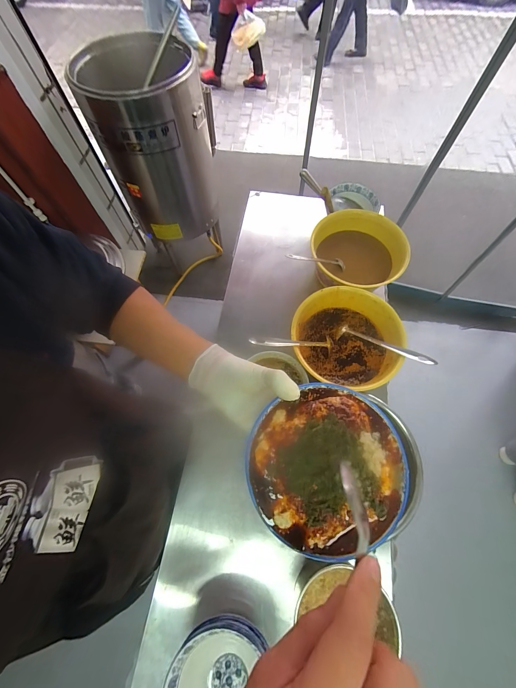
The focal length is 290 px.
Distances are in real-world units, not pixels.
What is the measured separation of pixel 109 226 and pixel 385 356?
1494 mm

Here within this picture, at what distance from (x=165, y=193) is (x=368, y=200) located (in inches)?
35.57

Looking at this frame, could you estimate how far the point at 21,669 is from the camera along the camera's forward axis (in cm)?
129.4

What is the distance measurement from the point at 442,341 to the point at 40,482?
6.398 ft

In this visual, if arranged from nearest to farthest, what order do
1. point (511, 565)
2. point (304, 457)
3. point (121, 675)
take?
point (304, 457) → point (121, 675) → point (511, 565)

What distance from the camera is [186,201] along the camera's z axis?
137.9cm

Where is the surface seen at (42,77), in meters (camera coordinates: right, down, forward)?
(-0.771, -0.960, 0.986)

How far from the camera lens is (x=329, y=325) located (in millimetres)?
769

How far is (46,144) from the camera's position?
104.1 centimetres

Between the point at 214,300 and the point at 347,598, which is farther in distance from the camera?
the point at 214,300

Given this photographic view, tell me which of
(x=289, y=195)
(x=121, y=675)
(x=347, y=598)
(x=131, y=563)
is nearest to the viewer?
(x=347, y=598)

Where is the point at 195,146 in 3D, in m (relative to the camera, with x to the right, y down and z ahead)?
(-0.276, -0.884, 1.231)

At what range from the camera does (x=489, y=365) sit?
1.643 metres

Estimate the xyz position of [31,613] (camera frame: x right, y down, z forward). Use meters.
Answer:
(-0.213, 0.251, 0.276)

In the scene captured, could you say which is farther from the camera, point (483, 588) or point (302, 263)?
point (483, 588)

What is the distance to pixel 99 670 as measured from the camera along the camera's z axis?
1314 millimetres

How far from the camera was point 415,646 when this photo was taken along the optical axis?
1638 millimetres

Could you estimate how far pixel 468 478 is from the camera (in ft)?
5.138

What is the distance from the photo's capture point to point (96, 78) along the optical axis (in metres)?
1.122

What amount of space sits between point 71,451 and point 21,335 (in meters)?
0.154

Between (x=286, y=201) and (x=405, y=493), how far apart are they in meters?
1.005

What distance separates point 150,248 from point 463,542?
8.395 feet

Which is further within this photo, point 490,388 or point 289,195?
point 490,388
